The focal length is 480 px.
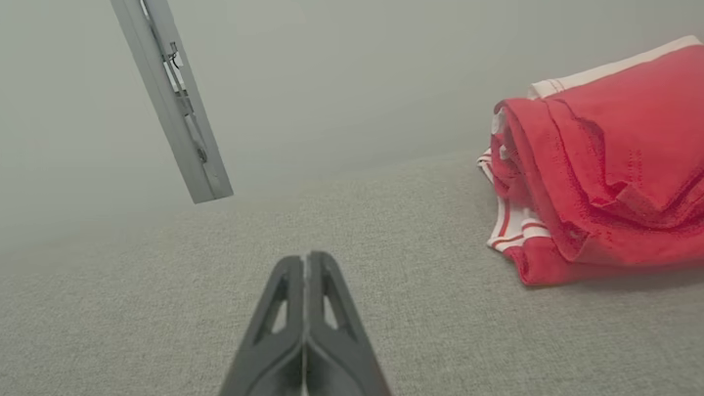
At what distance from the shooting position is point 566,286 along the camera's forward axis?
274 mm

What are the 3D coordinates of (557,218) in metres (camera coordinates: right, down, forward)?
(0.111, 0.012, 0.274)

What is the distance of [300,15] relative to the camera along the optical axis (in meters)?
0.694

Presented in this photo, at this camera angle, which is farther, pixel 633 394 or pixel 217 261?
pixel 217 261

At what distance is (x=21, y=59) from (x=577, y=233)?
778mm

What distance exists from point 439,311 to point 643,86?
0.189 meters

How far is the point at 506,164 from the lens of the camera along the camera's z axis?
1.239 feet

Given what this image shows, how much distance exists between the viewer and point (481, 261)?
308 mm

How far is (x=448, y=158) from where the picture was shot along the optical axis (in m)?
0.489

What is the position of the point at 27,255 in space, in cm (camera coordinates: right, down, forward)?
(-34.3, 6.0, 47.4)

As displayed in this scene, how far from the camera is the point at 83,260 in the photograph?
0.425m

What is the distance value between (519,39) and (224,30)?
0.420 meters

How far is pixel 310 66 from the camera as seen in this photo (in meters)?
0.725

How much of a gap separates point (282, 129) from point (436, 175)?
377 millimetres

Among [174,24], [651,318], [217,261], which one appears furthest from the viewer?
[174,24]

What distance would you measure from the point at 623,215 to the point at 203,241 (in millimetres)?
308

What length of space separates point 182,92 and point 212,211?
348 mm

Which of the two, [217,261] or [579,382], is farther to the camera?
[217,261]

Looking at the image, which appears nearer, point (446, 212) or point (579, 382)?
point (579, 382)

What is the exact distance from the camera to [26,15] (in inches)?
26.02

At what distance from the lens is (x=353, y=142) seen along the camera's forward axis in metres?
0.777

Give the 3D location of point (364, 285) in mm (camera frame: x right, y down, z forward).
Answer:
(7, 55, 304)

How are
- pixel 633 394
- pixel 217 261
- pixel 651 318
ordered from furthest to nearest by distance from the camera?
pixel 217 261 > pixel 651 318 > pixel 633 394
